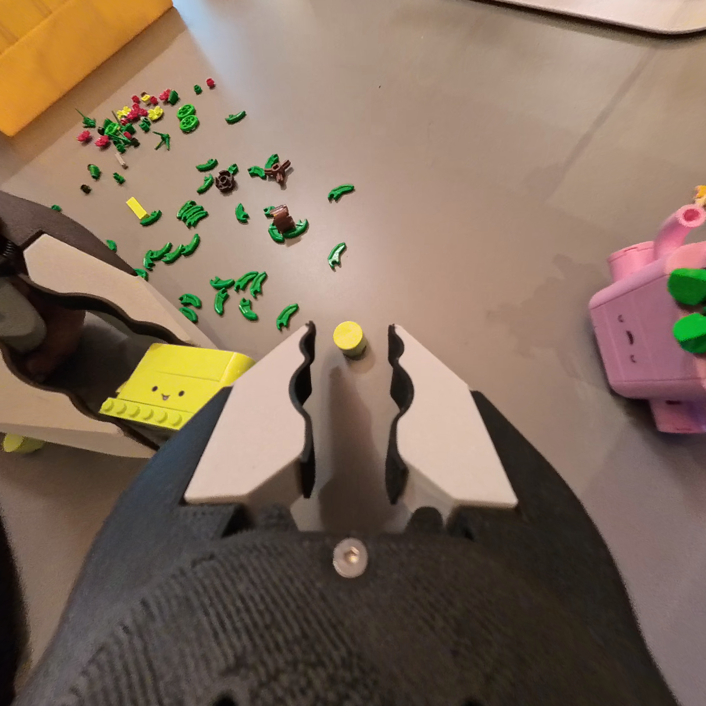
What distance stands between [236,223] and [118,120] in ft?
0.710

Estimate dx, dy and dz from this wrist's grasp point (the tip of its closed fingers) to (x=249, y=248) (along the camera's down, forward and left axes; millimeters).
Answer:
(-61, 59, 74)

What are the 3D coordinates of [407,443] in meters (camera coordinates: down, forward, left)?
(0.023, 0.075, -0.014)

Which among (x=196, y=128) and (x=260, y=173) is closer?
(x=260, y=173)

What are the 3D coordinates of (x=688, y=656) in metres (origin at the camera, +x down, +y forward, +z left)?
(0.102, 0.100, -0.113)

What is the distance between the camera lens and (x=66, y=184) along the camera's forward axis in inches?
11.76

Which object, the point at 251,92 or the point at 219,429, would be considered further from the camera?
the point at 251,92

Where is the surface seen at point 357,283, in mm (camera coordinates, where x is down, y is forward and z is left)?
(-42, 181, -3)

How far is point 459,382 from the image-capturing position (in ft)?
0.314

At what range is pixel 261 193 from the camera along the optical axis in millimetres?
228

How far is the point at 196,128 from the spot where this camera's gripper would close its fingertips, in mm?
276

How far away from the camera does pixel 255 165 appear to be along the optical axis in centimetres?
24.1

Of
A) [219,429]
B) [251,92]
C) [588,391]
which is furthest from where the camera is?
[251,92]

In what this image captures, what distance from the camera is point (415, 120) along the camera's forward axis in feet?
0.707

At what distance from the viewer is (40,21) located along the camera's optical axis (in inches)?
12.62

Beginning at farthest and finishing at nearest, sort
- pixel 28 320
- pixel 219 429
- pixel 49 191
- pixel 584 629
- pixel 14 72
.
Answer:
pixel 14 72
pixel 49 191
pixel 28 320
pixel 219 429
pixel 584 629

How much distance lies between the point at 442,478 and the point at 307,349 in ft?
0.243

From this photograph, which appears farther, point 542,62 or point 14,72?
point 14,72

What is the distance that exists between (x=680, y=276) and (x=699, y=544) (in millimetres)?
101

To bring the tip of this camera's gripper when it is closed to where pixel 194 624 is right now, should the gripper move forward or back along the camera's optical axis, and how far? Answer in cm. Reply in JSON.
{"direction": "back", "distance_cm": 11.0}

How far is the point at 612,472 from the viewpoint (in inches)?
4.78

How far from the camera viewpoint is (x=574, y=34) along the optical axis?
0.206 m

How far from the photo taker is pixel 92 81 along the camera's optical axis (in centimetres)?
36.4

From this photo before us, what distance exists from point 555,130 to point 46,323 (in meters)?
0.328

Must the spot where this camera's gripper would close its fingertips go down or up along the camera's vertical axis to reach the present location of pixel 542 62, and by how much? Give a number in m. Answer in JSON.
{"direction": "up", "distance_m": 0.187}

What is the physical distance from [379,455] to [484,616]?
10.2 centimetres

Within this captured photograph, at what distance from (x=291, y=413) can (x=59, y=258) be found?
0.490 feet
